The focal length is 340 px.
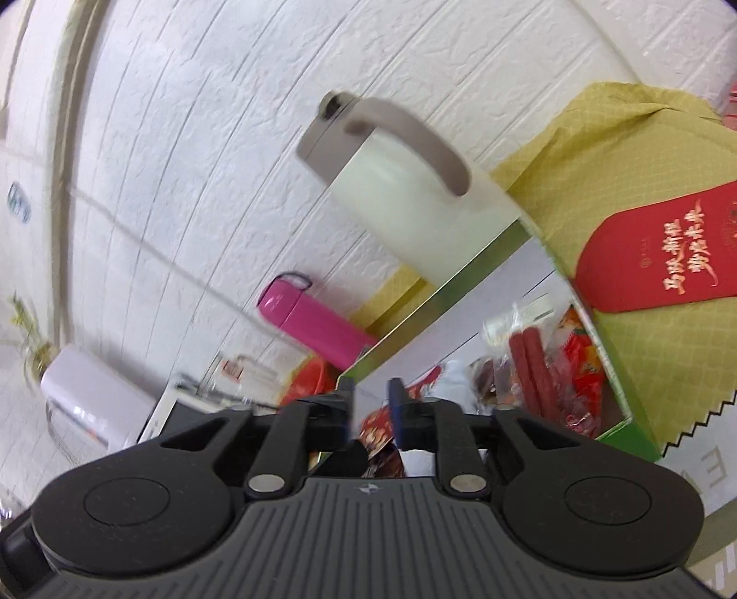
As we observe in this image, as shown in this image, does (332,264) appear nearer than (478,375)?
No

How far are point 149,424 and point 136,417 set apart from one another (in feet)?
0.16

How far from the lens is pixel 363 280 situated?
1.597 feet

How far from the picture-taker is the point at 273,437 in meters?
0.07

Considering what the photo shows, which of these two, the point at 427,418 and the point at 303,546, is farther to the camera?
the point at 427,418

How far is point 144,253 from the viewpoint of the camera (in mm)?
505

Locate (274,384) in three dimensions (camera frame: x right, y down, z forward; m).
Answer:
(-0.146, 0.131, 0.498)

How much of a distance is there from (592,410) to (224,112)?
46.8 cm

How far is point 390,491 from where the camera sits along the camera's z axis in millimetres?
55

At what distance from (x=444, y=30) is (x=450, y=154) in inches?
7.57

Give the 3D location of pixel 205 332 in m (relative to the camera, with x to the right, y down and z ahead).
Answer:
(-0.312, 0.064, 0.597)

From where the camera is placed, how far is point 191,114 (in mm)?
363

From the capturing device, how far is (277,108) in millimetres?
357

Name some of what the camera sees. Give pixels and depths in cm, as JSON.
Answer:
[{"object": "yellow tablecloth", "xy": [645, 184], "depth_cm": 22.0}]

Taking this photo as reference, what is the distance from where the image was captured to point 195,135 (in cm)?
38.1

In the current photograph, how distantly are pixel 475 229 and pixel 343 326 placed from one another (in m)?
0.23

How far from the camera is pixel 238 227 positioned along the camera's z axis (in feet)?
1.51
